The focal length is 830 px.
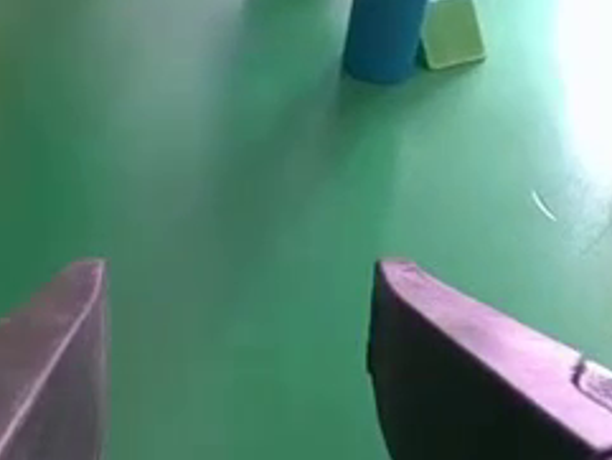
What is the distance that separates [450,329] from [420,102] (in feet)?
0.84

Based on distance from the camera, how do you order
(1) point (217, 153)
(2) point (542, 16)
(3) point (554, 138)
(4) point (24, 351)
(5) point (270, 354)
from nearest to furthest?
(4) point (24, 351) → (5) point (270, 354) → (1) point (217, 153) → (3) point (554, 138) → (2) point (542, 16)

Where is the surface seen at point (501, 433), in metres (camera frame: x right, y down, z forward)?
(0.016, 0.017, 0.076)

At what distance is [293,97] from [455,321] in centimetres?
24.4

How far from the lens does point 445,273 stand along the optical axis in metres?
0.27

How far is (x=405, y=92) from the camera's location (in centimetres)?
33.6

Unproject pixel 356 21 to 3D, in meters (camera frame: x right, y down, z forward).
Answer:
(0.019, -0.082, 0.327)

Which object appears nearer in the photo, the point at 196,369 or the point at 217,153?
the point at 196,369

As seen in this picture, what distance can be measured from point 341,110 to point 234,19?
0.07 m

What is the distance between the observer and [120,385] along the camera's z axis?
22.0 centimetres

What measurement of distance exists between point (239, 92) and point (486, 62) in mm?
110

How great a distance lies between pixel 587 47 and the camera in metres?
0.38

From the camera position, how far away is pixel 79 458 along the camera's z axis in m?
0.09

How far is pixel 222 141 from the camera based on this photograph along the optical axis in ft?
0.98

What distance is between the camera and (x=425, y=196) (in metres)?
0.29

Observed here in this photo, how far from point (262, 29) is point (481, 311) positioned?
11.19 inches

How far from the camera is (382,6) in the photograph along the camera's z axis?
317 millimetres

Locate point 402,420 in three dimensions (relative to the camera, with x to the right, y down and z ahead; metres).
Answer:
(0.010, 0.021, 0.098)

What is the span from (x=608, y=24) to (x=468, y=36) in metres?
0.08

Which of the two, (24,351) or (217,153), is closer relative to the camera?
(24,351)

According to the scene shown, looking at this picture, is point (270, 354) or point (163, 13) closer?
point (270, 354)

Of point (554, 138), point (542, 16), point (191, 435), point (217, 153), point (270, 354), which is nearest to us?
point (191, 435)

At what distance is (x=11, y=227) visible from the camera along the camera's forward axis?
0.831ft
